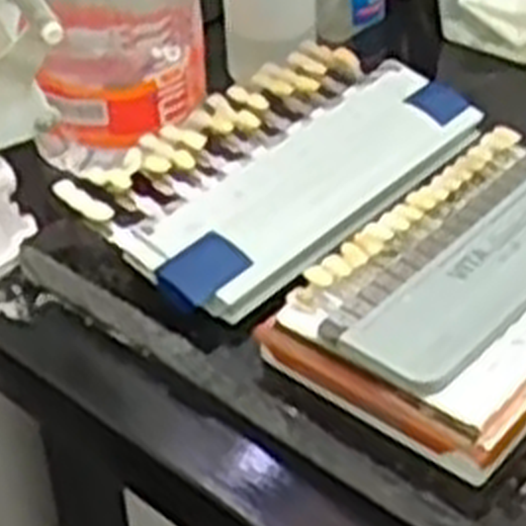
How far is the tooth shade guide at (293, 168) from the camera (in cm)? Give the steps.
Endpoints: (133, 270), (398, 63)
Real size ≈ 14.4 cm
Apparent size = √((398 − 133)² + (270 − 63)²) = 336 px
Focal length ≈ 1210 px
Distance = focal length × real size / apparent size = 1210 × 14.4 / 336 = 51.9 cm
